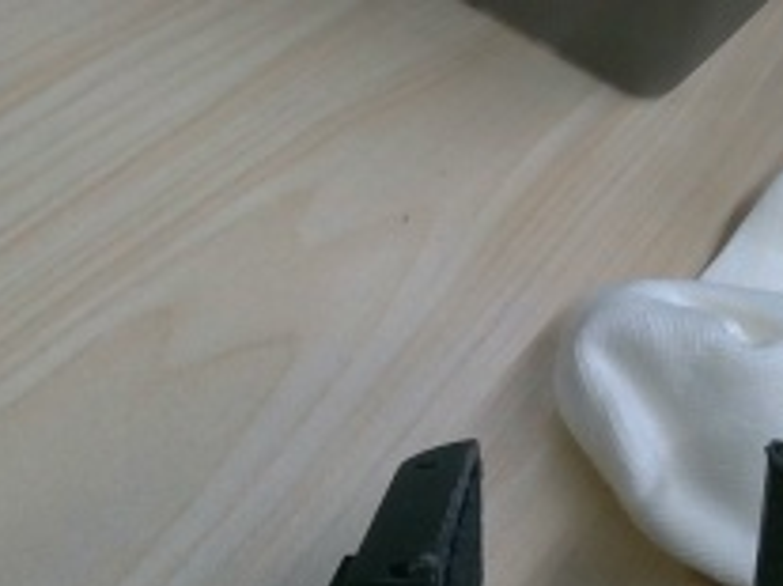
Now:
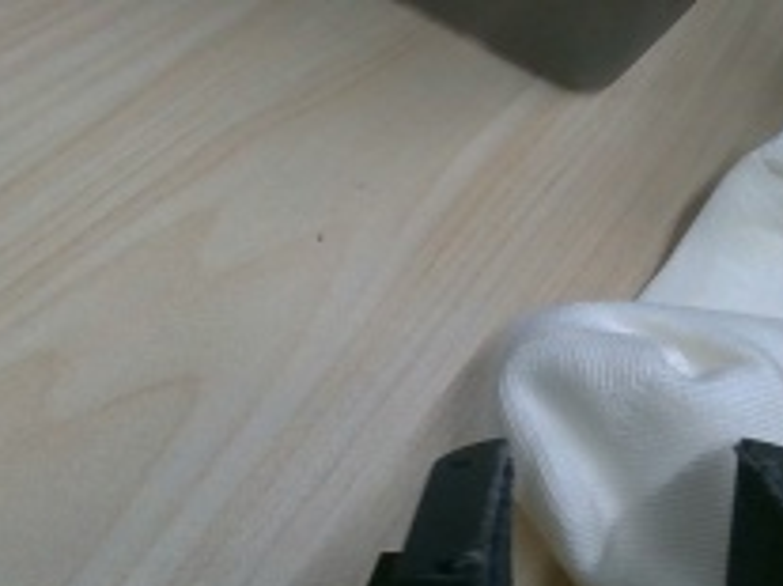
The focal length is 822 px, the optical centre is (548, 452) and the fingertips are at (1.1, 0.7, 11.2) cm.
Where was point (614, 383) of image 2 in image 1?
[680, 348]
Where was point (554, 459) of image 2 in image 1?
[623, 412]
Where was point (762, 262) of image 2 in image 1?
out of view
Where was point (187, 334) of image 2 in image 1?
[287, 298]
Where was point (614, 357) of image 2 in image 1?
[680, 326]
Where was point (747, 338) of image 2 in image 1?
out of view
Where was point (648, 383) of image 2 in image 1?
[711, 348]
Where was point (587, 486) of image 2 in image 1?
[650, 438]
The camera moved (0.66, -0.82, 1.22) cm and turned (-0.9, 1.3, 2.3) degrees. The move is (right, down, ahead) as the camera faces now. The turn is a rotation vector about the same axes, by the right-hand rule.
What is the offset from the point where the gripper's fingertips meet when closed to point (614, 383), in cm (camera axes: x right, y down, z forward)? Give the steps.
Match in image 1: (680, 348)
Lens distortion: small
Corrected for the turn = (680, 348) rotated by (0.9, -1.3, -2.3) degrees = (657, 330)
Disparity in y = 330 - 383 = -53 px
Pixels from centre = 330 - 452 = -122 px
Depth = (focal length × move down - pixels from centre × move ahead) / disparity = (822 × (-0.82) - (-122) × 1.22) / (-53) = (-674.04 - (-148.84)) / (-53) = -525.2 / (-53) = 9.9 cm
Right of the camera = (x - centre x) × depth / focal length = (614 - 548) × 9.9 / 822 = 0.8 cm
Down from the camera = (y - centre y) × depth / focal length = (383 - 452) × 9.9 / 822 = -0.8 cm
Offset = (right, down, depth) - fingertips = (0.8, -0.8, 9.9) - (1.1, 0.7, 11.2) = (-0.3, -1.5, -1.3) cm
Would closing now pinch that exact spot? no
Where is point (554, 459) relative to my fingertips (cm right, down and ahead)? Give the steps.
Match in image 1: (623, 412)
Lens distortion: small
Corrected for the turn = (623, 412) rotated by (0.9, -1.3, -2.3) degrees = (602, 397)
Disparity in y = 397 - 459 = -62 px
Pixels from centre = 397 - 452 = -55 px
Depth = (focal length × move down - pixels from centre × move ahead) / disparity = (822 × (-0.82) - (-55) × 1.22) / (-62) = (-674.04 - (-67.1)) / (-62) = -606.94 / (-62) = 9.8 cm
Right of the camera = (x - centre x) × depth / focal length = (554 - 548) × 9.8 / 822 = 0.1 cm
Down from the camera = (y - centre y) × depth / focal length = (459 - 452) × 9.8 / 822 = 0.1 cm
Offset = (right, down, depth) - fingertips = (0.1, 0.1, 9.8) - (1.1, 0.7, 11.2) = (-1.0, -0.6, -1.4) cm
Would closing now pinch that exact spot? maybe
